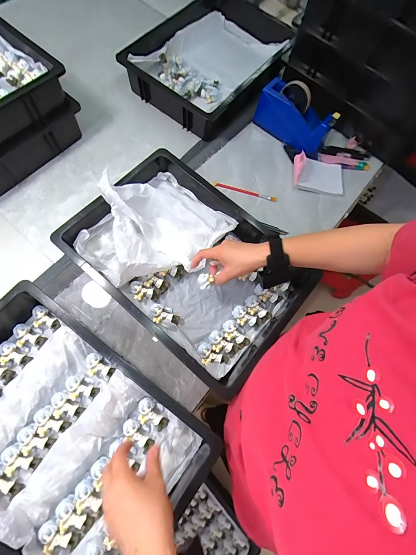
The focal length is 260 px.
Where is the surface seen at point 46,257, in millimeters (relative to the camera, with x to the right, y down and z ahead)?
(-360, -45, 577)

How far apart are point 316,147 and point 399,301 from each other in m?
0.56

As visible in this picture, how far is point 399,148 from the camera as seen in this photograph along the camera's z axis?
0.65m

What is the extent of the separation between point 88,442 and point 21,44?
0.81 m

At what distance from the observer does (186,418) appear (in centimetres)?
41.4

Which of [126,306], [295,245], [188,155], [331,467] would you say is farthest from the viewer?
[188,155]

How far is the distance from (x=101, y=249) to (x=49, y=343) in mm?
212

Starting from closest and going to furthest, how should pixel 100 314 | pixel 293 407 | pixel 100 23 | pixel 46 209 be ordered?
pixel 293 407, pixel 100 314, pixel 46 209, pixel 100 23

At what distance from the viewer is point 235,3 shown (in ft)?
2.29

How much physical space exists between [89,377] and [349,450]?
44.9 cm

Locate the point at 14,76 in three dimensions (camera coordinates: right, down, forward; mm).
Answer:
(-423, -440, 567)

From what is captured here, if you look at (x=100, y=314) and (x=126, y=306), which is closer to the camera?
(x=126, y=306)

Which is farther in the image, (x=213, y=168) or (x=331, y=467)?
(x=213, y=168)

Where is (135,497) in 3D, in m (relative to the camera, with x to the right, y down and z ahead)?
(-0.078, 0.236, 0.278)

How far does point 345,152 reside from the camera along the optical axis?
0.66 m

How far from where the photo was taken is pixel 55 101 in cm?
58.7

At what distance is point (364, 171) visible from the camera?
2.208 ft

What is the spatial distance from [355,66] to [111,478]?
0.82 m

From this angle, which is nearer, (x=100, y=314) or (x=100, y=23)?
(x=100, y=314)

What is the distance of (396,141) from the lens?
633mm

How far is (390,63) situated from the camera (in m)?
0.50

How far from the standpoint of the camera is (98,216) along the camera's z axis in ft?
1.75

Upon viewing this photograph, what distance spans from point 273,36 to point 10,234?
31.84 inches
